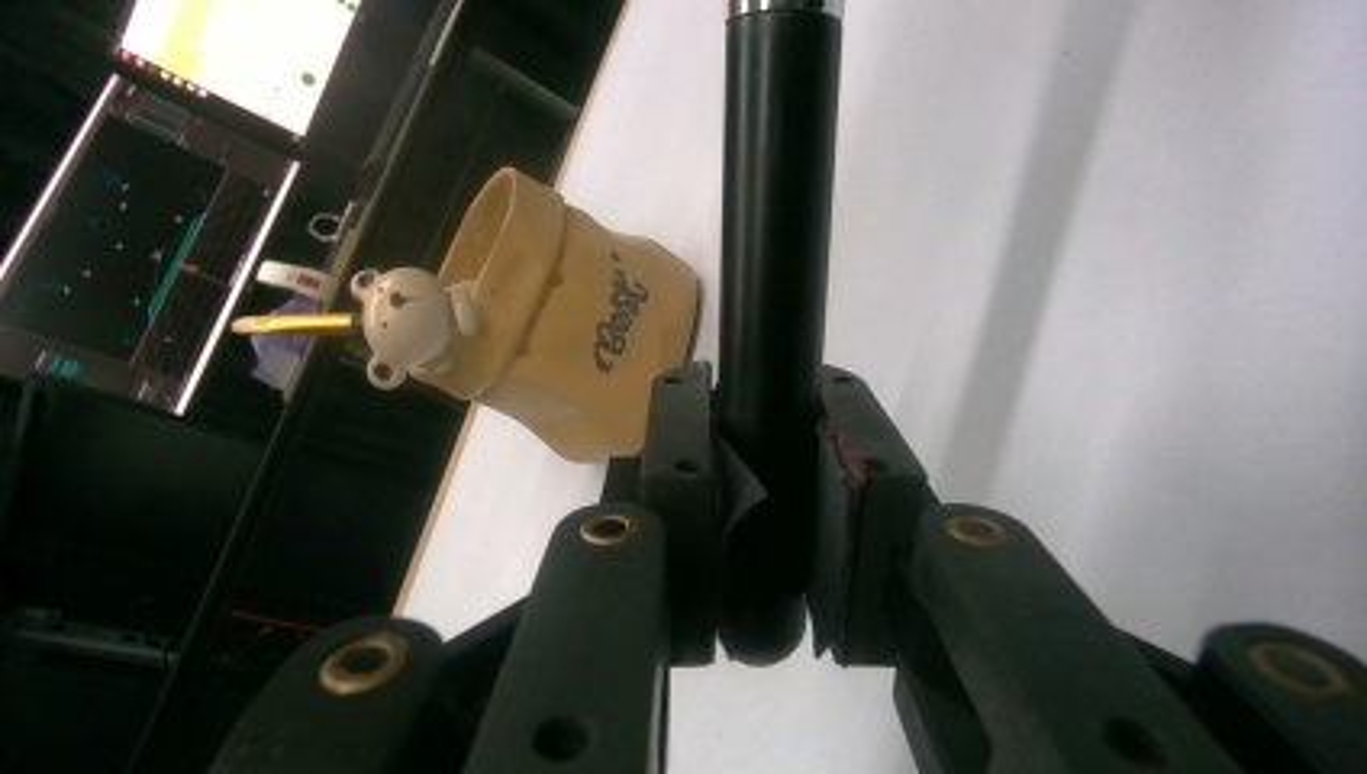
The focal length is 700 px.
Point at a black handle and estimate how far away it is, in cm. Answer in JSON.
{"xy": [775, 243], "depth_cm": 8.2}
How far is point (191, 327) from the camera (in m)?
1.488
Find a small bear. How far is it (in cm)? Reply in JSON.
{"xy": [404, 320], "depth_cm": 19.1}
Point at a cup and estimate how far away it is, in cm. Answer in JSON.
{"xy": [562, 340], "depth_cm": 21.6}
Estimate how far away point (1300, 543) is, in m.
0.095
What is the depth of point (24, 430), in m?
1.377
